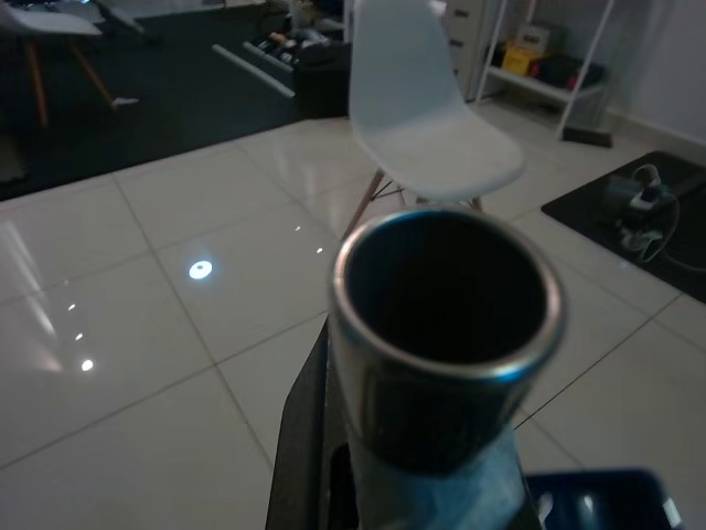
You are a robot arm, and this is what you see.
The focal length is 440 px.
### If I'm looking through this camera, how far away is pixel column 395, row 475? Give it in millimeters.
64mm

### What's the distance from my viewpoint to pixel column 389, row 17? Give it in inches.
39.6in

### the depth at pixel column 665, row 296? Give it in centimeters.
113.2cm

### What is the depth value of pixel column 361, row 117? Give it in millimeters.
1020mm

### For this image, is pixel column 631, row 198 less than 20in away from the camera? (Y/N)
N

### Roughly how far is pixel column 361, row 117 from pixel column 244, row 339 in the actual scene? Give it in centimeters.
57.1cm

